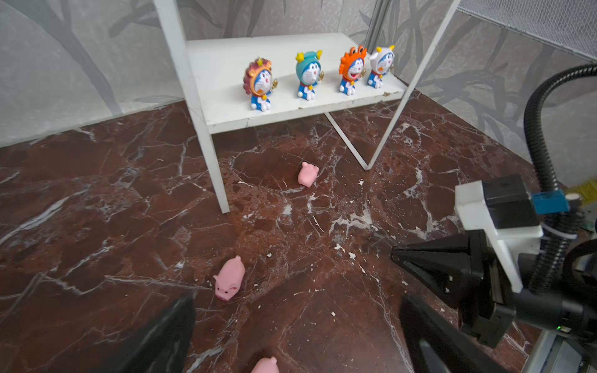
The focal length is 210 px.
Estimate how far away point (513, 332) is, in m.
0.286
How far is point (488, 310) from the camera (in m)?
0.188
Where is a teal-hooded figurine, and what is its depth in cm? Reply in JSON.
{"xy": [309, 73], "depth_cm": 23.5}
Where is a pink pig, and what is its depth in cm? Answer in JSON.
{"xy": [229, 278], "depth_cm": 26.5}
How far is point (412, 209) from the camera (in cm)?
38.7
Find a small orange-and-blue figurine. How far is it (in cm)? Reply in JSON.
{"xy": [351, 70], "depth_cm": 25.2}
